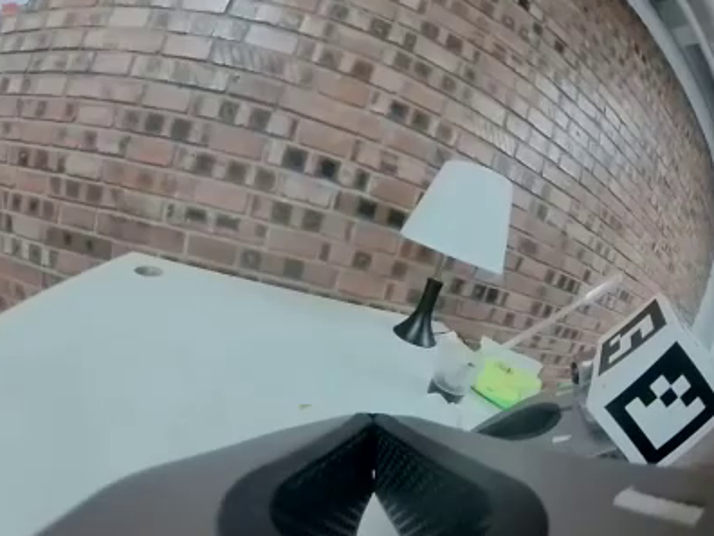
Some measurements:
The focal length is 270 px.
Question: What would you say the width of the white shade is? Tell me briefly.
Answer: Roughly 0.160 m.

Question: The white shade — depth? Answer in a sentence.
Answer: The white shade sits about 0.442 m away.

